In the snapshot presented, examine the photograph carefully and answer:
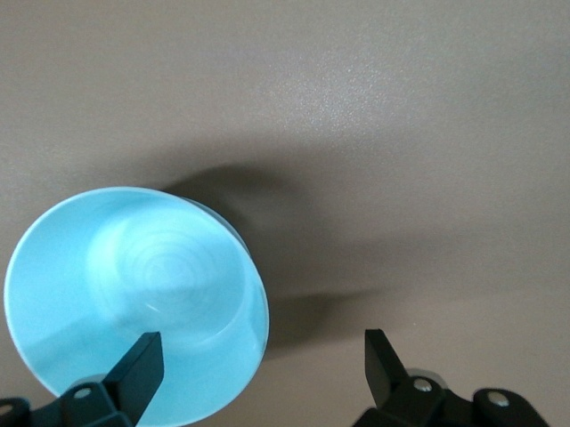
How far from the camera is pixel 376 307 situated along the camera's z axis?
0.200 meters

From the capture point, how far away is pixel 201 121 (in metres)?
0.181

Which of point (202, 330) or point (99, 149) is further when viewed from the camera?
point (202, 330)

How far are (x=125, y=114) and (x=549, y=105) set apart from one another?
21.9cm

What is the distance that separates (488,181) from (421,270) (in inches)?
2.35

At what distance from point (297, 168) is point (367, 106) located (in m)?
0.048

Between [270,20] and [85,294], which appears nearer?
[270,20]

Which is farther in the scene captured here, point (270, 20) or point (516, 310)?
point (516, 310)

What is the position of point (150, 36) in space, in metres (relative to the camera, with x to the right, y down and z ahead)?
(-0.069, -0.090, 0.173)

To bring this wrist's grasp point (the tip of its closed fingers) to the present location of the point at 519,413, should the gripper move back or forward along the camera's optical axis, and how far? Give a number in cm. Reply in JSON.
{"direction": "back", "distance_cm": 7.4}

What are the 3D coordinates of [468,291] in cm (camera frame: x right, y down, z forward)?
(10.4, 4.4, 19.6)

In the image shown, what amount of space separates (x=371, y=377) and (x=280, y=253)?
8.2cm

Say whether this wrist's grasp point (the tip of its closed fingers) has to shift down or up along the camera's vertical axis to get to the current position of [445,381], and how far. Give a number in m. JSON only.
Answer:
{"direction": "down", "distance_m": 0.043}

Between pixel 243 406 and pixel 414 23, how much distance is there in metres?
0.239

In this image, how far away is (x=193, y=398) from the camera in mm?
179

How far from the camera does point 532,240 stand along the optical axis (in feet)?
0.618

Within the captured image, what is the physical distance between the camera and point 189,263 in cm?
19.7

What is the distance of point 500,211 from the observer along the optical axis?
0.186 metres

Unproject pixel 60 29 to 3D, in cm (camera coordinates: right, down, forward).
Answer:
(-11.6, -9.5, 17.4)

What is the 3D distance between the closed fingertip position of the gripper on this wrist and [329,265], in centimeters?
5.7

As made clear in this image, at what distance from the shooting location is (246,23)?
0.559ft

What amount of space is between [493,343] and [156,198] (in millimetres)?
210

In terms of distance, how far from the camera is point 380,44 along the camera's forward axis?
17.1 cm

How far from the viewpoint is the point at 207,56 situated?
174mm

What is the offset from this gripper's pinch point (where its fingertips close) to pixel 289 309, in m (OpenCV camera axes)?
(0.012, -0.004, 0.040)
